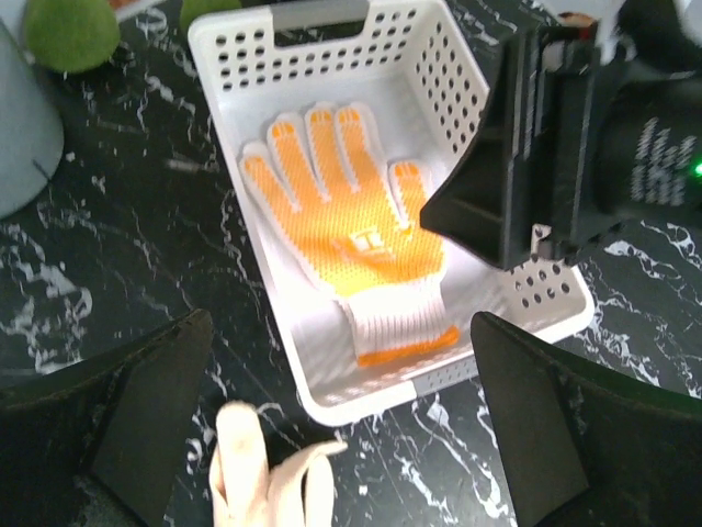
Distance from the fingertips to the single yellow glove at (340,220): 213 mm.
